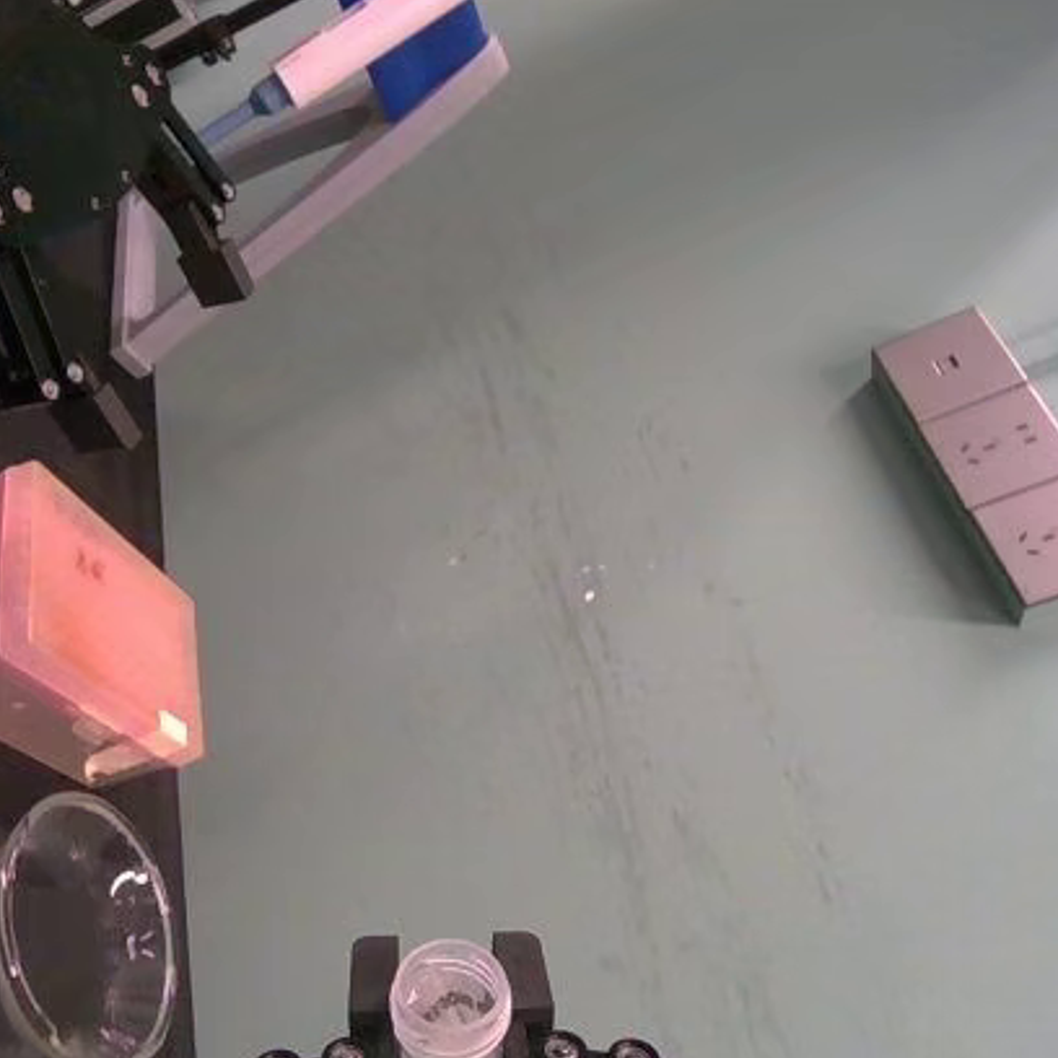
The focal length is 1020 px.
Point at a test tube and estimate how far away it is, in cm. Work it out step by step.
Position in the image: (452, 997)
Opposite edges: (403, 1056), (499, 1056)
Span in pixels = 499 - 403 = 96 px
True span ≈ 1.3 cm
Distance from the camera = focal length · true span / span in pixels = 1020 · 1.3 / 96 = 13.8 cm
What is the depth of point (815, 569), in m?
0.81
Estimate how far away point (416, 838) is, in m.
0.84
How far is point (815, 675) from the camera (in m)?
0.78
